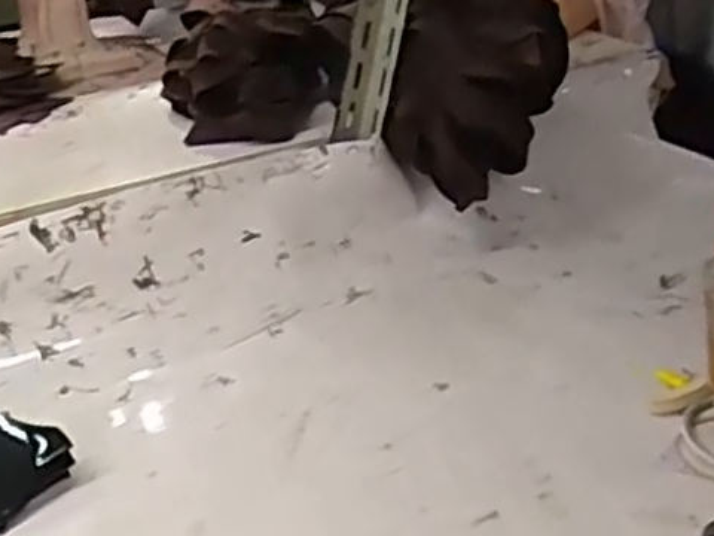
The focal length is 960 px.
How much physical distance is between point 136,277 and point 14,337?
0.10 m

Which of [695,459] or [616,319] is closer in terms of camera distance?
[695,459]

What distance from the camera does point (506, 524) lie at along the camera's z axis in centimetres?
56.4

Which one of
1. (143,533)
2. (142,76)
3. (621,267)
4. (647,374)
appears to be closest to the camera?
(143,533)

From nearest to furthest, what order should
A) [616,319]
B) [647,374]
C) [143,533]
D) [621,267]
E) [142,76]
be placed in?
[143,533] < [647,374] < [616,319] < [621,267] < [142,76]

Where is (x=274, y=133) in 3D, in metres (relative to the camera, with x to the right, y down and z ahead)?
(-0.074, -0.121, 0.866)

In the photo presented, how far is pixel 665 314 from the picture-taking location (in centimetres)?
77.0

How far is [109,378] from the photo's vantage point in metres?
0.71

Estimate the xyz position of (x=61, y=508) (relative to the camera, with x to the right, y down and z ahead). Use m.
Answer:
(-0.179, 0.146, 0.591)

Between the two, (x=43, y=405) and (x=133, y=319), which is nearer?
(x=43, y=405)

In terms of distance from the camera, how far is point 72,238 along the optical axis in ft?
2.49

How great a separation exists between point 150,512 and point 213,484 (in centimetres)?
4.1

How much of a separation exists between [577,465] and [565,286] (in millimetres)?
225

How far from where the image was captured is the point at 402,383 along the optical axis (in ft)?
2.27

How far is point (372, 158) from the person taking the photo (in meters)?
0.86

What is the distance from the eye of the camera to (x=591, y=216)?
917 millimetres

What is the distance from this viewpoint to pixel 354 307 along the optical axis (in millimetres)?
788

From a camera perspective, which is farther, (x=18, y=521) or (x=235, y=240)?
(x=235, y=240)

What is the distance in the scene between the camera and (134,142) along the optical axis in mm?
857

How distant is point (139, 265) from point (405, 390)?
0.802 feet

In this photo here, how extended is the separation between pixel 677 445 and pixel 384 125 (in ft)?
1.28

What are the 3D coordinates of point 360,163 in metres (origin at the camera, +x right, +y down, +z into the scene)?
(0.003, -0.094, 0.861)

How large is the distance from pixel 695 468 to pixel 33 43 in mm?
774
